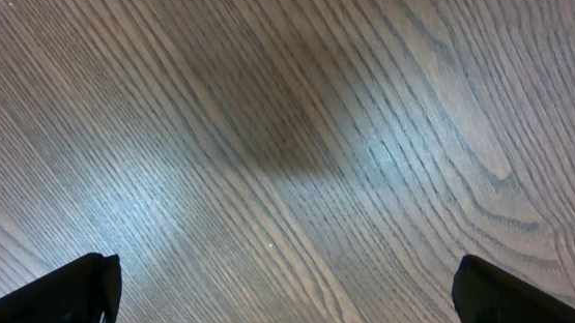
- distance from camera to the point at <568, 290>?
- The camera is 0.224 m from the point at <568, 290>.
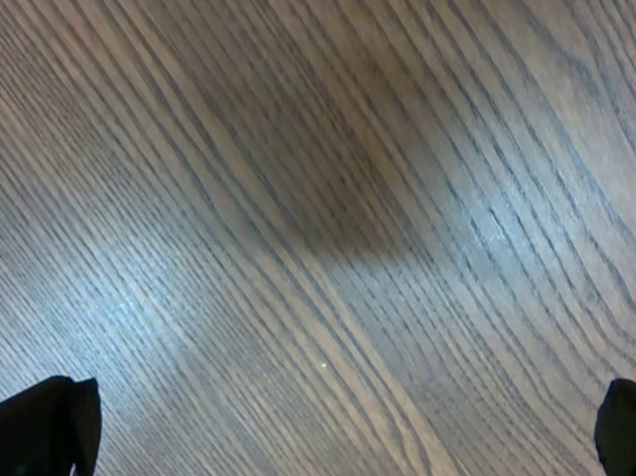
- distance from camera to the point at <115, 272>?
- The camera is 0.213 m from the point at <115, 272>.
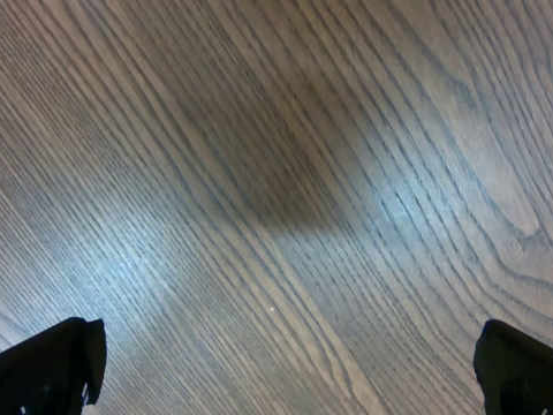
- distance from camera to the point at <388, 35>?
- The camera is 0.178 m from the point at <388, 35>.
